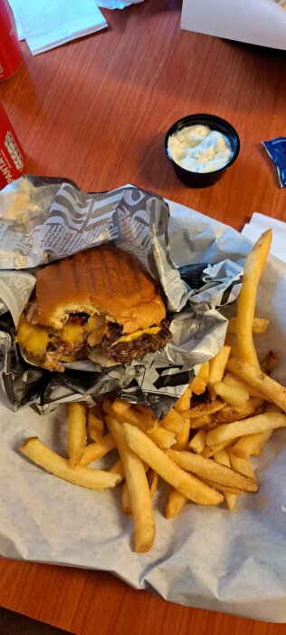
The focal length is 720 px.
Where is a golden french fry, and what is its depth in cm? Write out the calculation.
Position in the image: (251, 298)
Opposite edges: (243, 360), (265, 231)
Size in pixels = √((265 - 243)² + (360 - 231)²) = 131 px
Actual size ≈ 9.3 cm
Depth = focal length · actual size / size in pixels = 720 · 9.3 / 131 = 51.1 cm
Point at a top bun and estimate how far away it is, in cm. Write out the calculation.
Position in the image: (99, 290)
Opposite edges: (36, 287), (160, 295)
Size in pixels = √((160 - 36)² + (295 - 287)²) = 124 px
Actual size ≈ 8.9 cm
Depth = focal length · actual size / size in pixels = 720 · 8.9 / 124 = 51.7 cm
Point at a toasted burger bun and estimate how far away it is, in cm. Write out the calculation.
Position in the image: (93, 310)
Opposite edges: (19, 327), (160, 296)
Size in pixels = √((160 - 19)² + (327 - 296)²) = 144 px
Actual size ≈ 10.4 cm
Depth = focal length · actual size / size in pixels = 720 · 10.4 / 144 = 52.0 cm
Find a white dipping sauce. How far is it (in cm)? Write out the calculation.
Position in the image: (199, 149)
Opposite edges: (167, 143), (232, 154)
Size in pixels = √((232 - 167)² + (154 - 143)²) = 66 px
Actual size ≈ 5.7 cm
Depth = focal length · actual size / size in pixels = 720 · 5.7 / 66 = 62.2 cm
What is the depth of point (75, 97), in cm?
71.6
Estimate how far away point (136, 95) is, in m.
0.712
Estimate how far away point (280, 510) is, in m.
0.497
